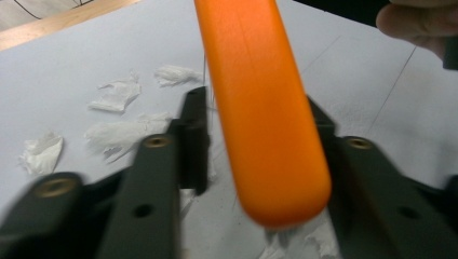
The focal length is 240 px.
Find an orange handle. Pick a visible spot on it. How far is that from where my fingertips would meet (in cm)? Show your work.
Where the fingertips would meet: pixel (239, 119), depth: about 10.8 cm
Orange handle: pixel (279, 165), depth: about 6.8 cm
Forward = object depth - fingertip depth = 6.8 - 10.8 = -4.0 cm
Right of the fingertips: about 1.0 cm
Down from the fingertips: about 1.5 cm
Total distance = sqrt(forward^2 + right^2 + down^2) = sqrt((-4.0)^2 + 1.0^2 + 1.5^2) = 4.4 cm
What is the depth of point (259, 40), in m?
0.08
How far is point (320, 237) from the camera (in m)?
0.16
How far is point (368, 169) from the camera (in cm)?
6.7
